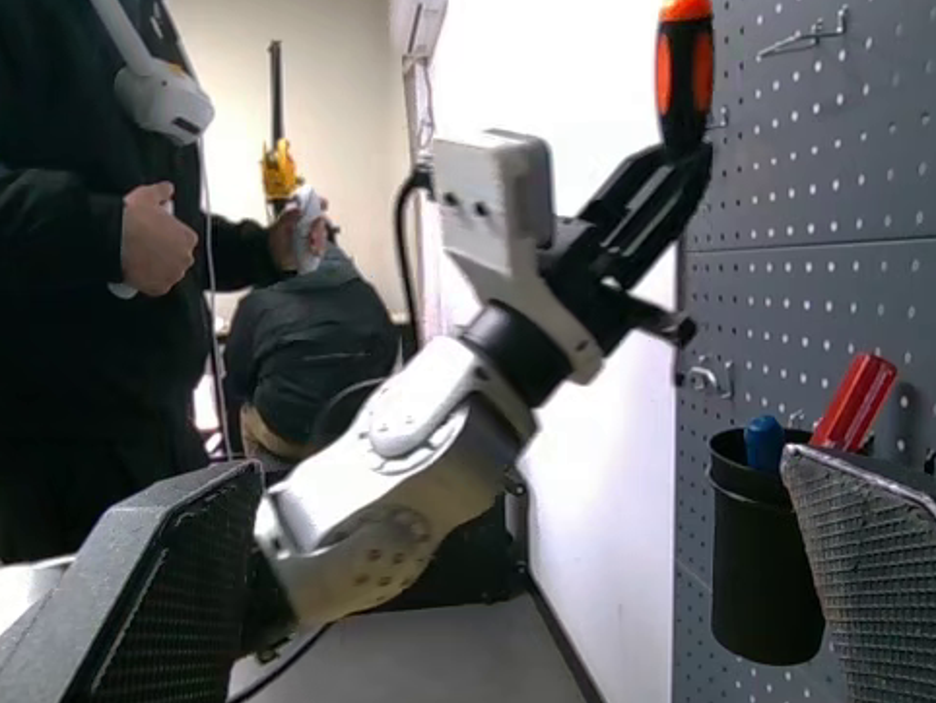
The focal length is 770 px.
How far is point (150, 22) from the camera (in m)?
0.908
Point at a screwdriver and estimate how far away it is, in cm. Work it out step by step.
Location: (686, 20)
Edges: (657, 73), (713, 73)
Size in the image = 713 - 657 = 56 px
Physical size: about 2.2 cm
Distance = focal length * physical size / size in the image = 770 * 2.2 / 56 = 30.3 cm
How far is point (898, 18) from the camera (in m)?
0.396
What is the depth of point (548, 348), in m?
0.310
